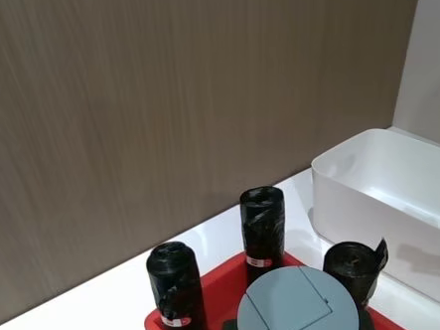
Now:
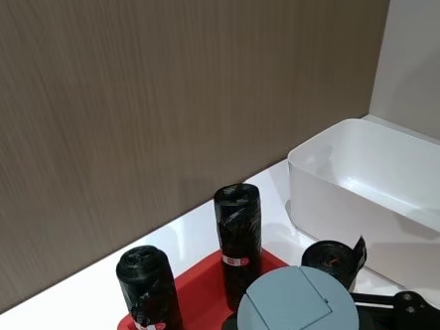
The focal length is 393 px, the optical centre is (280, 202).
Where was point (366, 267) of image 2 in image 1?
[386, 273]
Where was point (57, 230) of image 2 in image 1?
[89, 228]
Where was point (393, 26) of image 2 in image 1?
[418, 38]
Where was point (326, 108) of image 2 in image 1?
[349, 119]
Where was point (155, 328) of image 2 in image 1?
[180, 322]
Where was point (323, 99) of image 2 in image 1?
[346, 110]
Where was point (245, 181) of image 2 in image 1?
[269, 188]
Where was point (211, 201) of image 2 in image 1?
[238, 204]
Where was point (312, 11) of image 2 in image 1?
[337, 23]
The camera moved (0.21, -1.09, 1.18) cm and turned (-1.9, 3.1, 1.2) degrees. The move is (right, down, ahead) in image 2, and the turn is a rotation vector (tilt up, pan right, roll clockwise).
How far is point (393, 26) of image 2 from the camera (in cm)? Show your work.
Match in image 1: (418, 38)
Lens distortion: small
Without the rotation = (418, 38) rotated by (1.9, -3.1, -1.2) degrees = (393, 23)
Disparity in y = 23 - 26 = -3 px, too small to triangulate
Depth: about 81.3 cm
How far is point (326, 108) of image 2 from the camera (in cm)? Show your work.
Match in image 1: (349, 119)
Lens distortion: small
Without the rotation = (349, 119) rotated by (1.9, -3.1, -1.2) degrees = (326, 105)
Disparity in y = 105 - 108 = -3 px, too small to triangulate
Depth: about 79.6 cm
